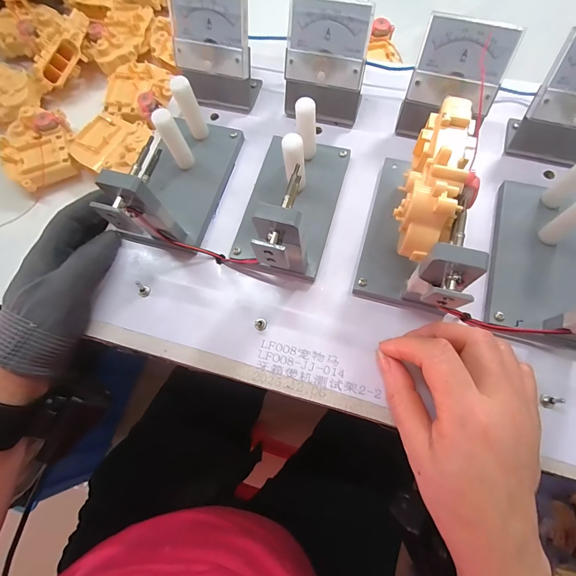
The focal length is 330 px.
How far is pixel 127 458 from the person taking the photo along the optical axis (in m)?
0.47

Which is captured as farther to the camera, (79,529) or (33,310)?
(79,529)

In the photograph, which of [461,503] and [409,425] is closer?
[461,503]

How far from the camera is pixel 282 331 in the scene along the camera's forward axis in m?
0.25

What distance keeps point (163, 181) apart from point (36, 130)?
213mm

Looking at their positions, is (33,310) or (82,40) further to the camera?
(82,40)

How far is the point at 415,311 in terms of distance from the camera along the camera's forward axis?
0.797 ft

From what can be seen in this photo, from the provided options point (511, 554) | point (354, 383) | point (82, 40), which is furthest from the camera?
point (82, 40)

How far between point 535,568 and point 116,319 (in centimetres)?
30.3

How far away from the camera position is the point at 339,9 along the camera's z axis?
0.803ft

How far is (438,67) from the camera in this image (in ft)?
0.81

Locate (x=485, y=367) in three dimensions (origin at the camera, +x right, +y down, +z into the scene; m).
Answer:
(0.112, 0.045, 0.184)

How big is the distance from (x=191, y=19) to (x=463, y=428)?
352mm

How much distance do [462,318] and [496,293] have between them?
0.095 ft

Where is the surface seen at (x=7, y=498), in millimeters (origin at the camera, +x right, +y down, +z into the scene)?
(-212, 160, 260)

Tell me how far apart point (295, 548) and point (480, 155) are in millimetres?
417

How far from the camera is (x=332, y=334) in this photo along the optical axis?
243mm

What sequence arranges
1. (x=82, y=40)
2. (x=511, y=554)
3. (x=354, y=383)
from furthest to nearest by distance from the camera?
1. (x=82, y=40)
2. (x=354, y=383)
3. (x=511, y=554)

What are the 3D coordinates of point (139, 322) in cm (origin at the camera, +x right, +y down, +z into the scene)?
(-11.3, 2.7, 25.9)

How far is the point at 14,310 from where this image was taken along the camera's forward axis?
0.770 ft

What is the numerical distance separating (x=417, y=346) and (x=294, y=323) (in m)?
0.09

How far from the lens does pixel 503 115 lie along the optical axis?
0.945ft

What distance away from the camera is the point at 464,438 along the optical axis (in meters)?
0.17
